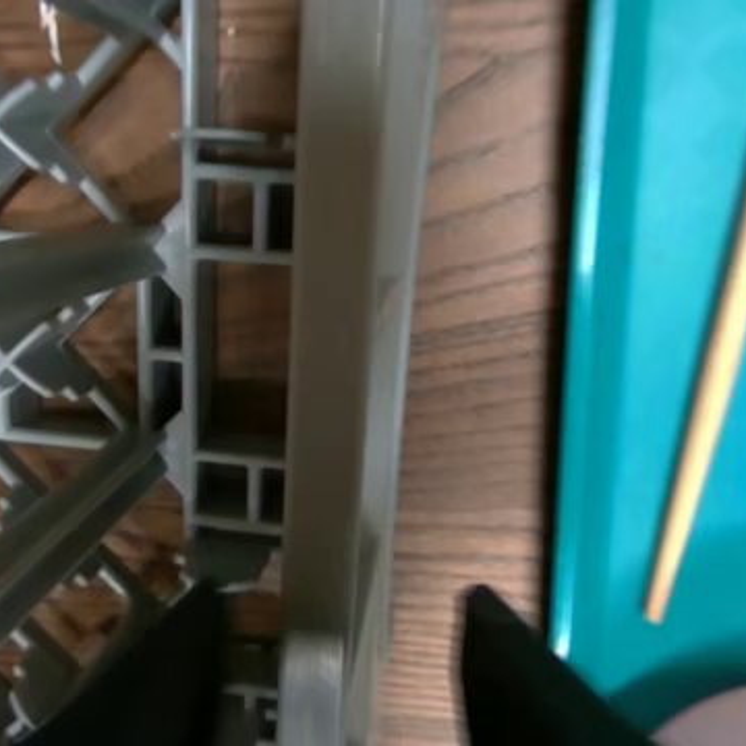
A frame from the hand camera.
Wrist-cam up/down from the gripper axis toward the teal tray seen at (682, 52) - up
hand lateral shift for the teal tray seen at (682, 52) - right by 7.8 cm
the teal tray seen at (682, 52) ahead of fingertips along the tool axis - 9.9 cm
